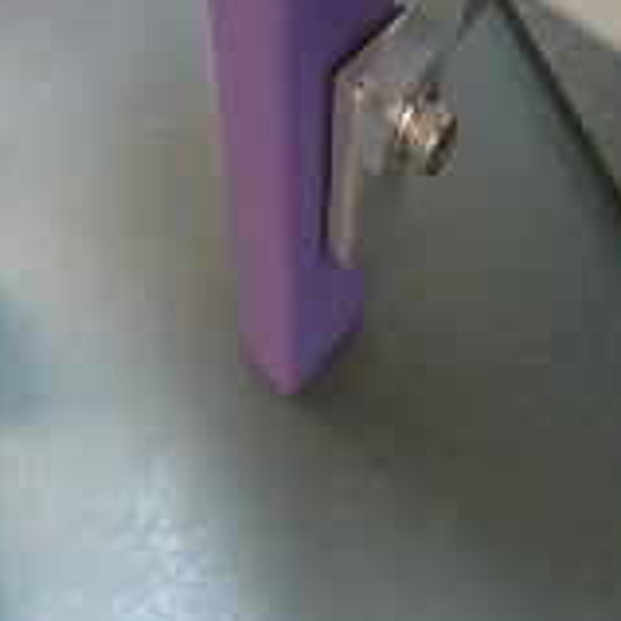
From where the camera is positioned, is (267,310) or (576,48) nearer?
(267,310)

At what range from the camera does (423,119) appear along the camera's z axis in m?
0.114

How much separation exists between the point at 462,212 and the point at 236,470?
0.326 feet

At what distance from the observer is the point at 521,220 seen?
205mm

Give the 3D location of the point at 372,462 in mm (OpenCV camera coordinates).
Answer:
(17, 31, 168)

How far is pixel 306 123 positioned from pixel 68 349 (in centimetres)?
9.8

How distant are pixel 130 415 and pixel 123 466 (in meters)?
0.011

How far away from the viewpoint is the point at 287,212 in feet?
0.434

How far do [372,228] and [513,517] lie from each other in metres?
0.071

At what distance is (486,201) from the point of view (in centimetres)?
20.8

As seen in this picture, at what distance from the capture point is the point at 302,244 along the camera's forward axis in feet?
0.464

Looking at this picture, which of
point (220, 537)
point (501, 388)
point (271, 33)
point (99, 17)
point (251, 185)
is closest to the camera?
point (271, 33)

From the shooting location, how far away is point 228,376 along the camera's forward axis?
0.176 metres

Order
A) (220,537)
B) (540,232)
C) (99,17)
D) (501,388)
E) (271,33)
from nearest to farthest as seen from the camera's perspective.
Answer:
(271,33), (220,537), (501,388), (540,232), (99,17)

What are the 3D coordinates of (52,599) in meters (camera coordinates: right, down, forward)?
(-0.064, 0.054, 0.149)

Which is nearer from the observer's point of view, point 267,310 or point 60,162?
point 267,310

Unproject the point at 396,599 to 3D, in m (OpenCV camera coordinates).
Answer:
(0.021, 0.054, 0.153)

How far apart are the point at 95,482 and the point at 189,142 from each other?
96 millimetres

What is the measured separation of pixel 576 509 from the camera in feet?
0.540

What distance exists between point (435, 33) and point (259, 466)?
0.097m

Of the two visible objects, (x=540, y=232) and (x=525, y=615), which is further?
(x=540, y=232)

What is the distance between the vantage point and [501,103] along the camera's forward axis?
0.745 feet

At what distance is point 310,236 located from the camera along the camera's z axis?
14.2cm
